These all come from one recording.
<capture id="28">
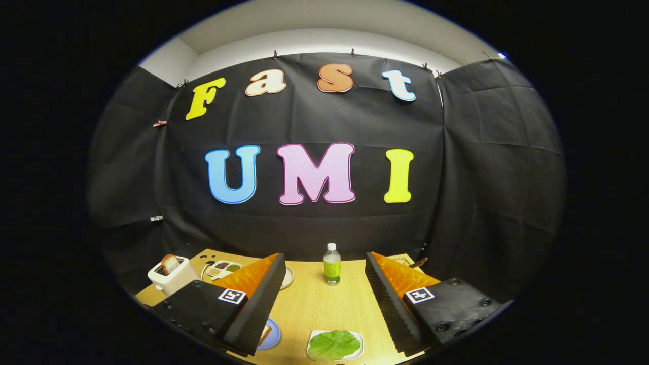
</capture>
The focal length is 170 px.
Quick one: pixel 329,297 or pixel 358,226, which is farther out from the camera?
Pixel 358,226 sits farther back.
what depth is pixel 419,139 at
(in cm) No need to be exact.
The camera is 79cm from pixel 419,139.
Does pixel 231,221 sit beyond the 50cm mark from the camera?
yep
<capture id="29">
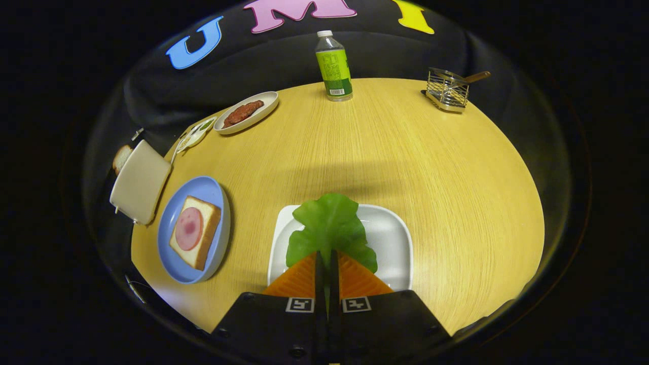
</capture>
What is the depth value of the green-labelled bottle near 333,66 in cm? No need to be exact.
The depth is 25cm.
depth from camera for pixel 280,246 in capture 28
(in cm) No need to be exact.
I'd estimate 79cm.
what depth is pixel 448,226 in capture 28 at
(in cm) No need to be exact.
It's roughly 77cm from the lens.
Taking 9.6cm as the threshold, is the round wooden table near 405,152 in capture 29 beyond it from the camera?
yep
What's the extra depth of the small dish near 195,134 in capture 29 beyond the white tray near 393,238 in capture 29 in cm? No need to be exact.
Just about 25cm.
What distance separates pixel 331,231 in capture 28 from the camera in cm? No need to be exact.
80cm.
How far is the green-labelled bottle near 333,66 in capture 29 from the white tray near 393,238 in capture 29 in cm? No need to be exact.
Best guess: 36cm.
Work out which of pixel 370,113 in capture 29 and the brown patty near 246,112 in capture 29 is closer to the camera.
Pixel 370,113 in capture 29.
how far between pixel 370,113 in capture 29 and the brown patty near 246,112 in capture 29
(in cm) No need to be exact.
I get 32cm.
